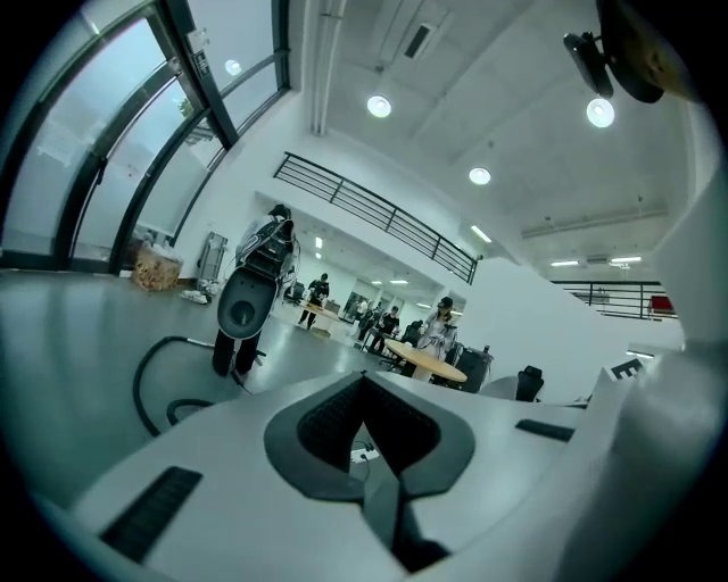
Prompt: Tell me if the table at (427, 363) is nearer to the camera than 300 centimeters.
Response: Yes

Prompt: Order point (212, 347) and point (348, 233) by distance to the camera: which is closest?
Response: Point (212, 347)

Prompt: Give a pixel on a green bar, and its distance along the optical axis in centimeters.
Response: I don't see a green bar.

